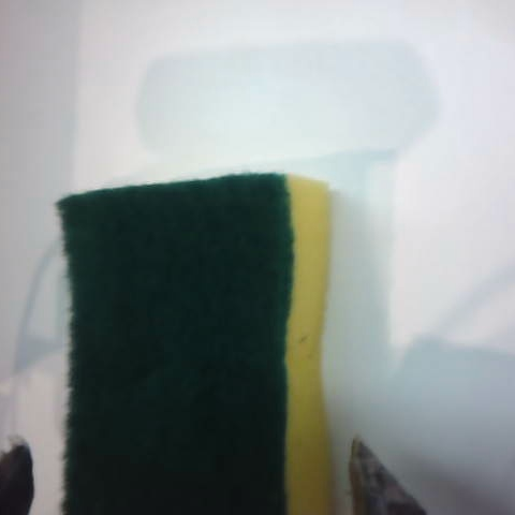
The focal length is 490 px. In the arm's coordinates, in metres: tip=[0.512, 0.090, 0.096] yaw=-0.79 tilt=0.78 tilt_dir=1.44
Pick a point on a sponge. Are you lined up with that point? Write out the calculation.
Sponge: at (178, 344)
Going straight down, the gripper lands at: (241, 422)
Gap right in the picture ≈ -0.018 m
Gap up in the picture ≈ 0.016 m
Picture right, in the arm's axes = (cos(yaw), sin(yaw)) = (cos(-0.79), sin(-0.79)) = (0.704, -0.710)
Picture up, in the arm's axes = (-sin(yaw), cos(yaw)) = (0.710, 0.704)
Move = gap right × picture right + gap up × picture up = -0.018 × (0.704, -0.710) + 0.016 × (0.710, 0.704) = (-0.001, 0.024) m
New position = tip + move = (0.512, 0.090) + (-0.001, 0.024) = (0.511, 0.114) m
Length of the move = √((-0.001)² + 0.024²) = 0.024 m
Lined up (within 0.02 m)? 0.024 ≥ 0.02, so no
